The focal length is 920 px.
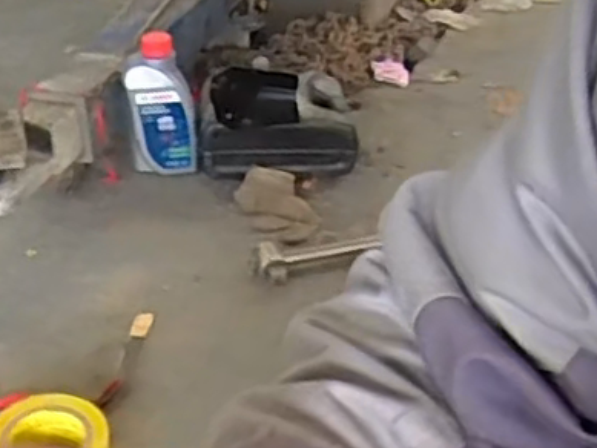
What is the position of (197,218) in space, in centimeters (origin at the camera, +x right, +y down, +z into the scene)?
(-14.9, -0.9, 133.3)

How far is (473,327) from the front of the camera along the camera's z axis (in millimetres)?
308

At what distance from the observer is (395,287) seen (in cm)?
36.1

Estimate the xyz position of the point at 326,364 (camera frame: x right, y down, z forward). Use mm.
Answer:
(8, 48, 331)

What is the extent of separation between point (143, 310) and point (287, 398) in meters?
0.832

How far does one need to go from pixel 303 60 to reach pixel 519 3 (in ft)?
2.114

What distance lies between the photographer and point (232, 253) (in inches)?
48.78

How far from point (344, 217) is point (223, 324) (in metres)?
0.283

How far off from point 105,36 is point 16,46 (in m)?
0.492

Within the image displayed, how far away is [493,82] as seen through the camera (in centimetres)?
171.6

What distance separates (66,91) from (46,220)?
191 mm

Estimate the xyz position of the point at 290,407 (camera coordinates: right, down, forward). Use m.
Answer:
(-0.004, 0.059, 0.311)

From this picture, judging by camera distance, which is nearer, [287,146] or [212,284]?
[212,284]

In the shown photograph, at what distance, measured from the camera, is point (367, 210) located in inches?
52.51

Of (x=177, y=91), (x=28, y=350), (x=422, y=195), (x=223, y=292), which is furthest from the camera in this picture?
(x=177, y=91)

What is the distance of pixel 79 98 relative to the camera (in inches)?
49.45

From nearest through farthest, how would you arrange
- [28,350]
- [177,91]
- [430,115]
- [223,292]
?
[28,350]
[223,292]
[177,91]
[430,115]

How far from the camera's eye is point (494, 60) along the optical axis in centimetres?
180.2

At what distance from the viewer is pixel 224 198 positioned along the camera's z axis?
4.438 feet

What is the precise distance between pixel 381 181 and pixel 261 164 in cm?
18.1

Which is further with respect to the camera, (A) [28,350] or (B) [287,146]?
(B) [287,146]

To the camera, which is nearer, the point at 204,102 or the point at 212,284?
the point at 212,284

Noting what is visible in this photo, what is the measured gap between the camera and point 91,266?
1.205 m
